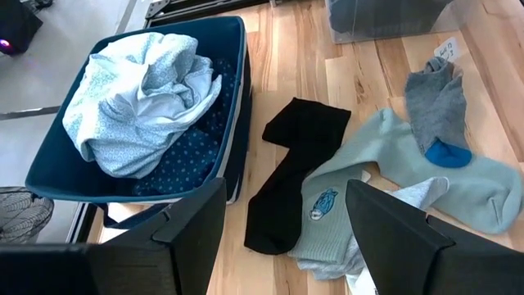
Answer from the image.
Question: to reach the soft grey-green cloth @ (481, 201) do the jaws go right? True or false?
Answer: true

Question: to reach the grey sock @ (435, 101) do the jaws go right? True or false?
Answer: true

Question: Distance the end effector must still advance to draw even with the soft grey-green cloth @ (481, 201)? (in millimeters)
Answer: about 177 millimeters

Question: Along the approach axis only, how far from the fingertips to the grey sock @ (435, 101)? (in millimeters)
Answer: about 279 millimeters

